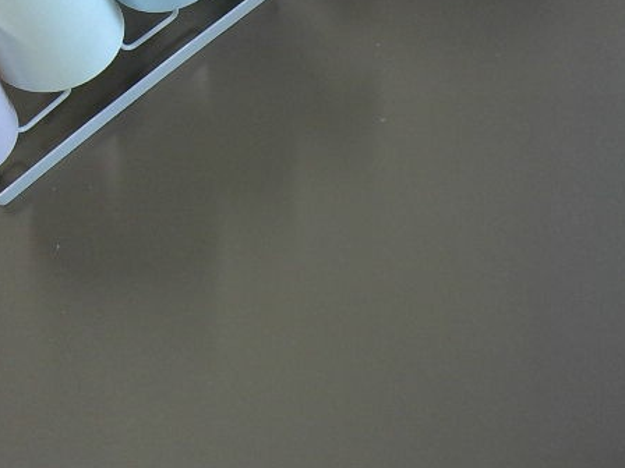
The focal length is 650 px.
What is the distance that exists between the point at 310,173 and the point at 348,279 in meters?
0.07

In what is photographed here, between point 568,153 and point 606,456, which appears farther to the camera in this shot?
point 568,153

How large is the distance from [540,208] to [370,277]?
11.7 cm

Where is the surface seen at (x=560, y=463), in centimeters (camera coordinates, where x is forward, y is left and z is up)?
(38.4, -14.8, -13.7)

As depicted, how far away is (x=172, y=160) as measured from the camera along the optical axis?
0.43 m

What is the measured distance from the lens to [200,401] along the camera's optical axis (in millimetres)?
403

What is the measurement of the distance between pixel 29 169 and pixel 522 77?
322 millimetres

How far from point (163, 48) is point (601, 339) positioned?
33.7 cm

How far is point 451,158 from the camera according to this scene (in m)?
0.41

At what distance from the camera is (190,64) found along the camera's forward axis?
0.43 meters

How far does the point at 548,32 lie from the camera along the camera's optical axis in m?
0.42

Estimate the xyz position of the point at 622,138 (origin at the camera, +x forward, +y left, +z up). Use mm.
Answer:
(408, -201, 62)

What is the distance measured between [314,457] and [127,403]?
11.9 centimetres

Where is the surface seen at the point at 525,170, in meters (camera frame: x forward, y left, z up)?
(0.410, -0.137, 0.041)

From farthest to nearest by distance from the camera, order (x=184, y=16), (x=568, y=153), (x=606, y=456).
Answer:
1. (x=184, y=16)
2. (x=568, y=153)
3. (x=606, y=456)

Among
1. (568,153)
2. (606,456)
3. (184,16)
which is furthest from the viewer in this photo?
(184,16)

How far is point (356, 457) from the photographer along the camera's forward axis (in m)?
0.39

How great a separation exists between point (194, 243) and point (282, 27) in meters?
0.15

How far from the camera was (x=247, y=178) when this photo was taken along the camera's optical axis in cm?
42.1

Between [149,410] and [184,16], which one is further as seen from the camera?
[184,16]

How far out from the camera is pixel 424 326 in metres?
0.40

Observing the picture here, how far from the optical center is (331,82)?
16.77 inches

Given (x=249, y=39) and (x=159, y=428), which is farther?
(x=249, y=39)
